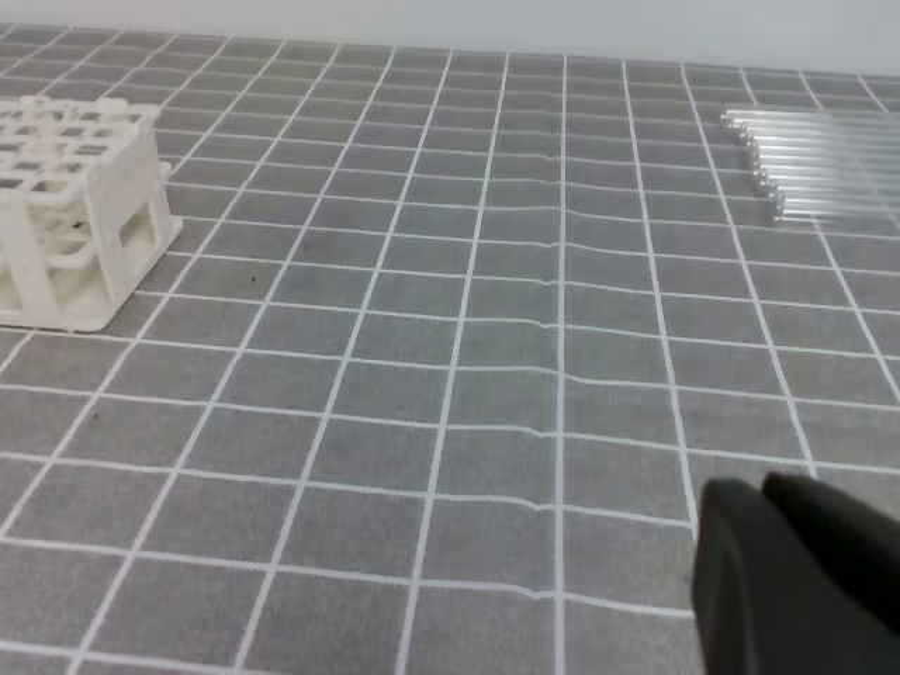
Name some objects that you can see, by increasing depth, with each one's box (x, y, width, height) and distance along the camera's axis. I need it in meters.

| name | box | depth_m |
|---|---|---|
| white plastic rack | [0, 97, 181, 235] | 0.365 |
| silver metal rack | [723, 108, 177, 111] | 0.540 |

